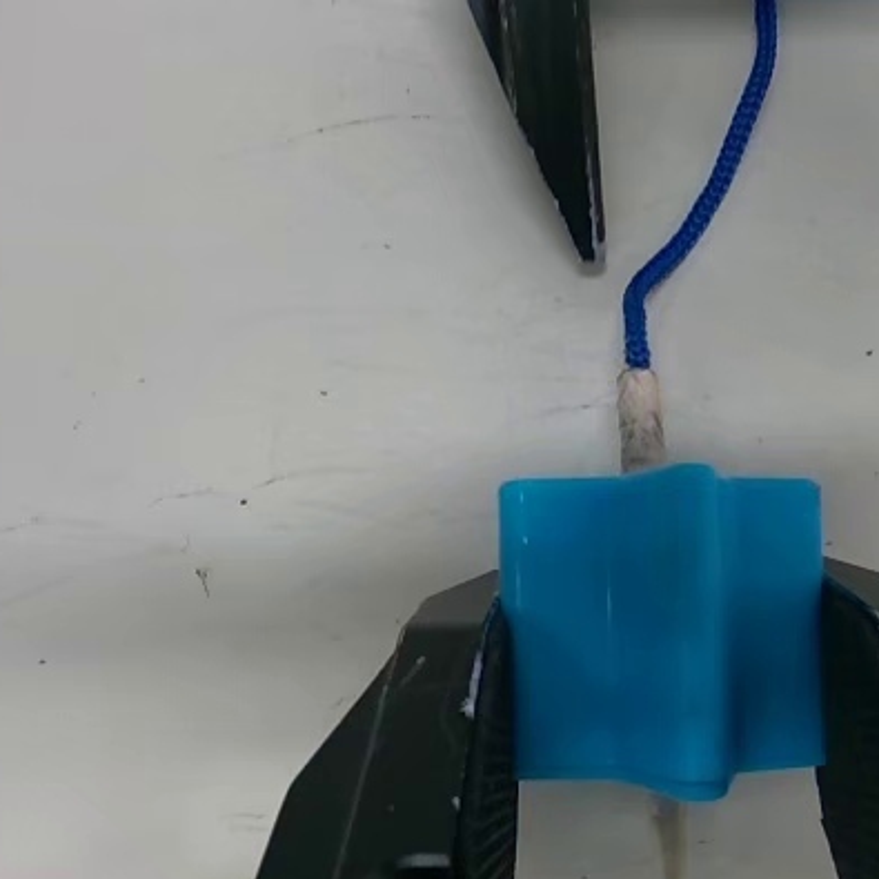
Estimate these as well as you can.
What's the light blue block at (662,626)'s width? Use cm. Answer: 2.9 centimeters
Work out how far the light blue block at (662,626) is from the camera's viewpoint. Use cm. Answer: Its depth is about 8.0 centimeters.
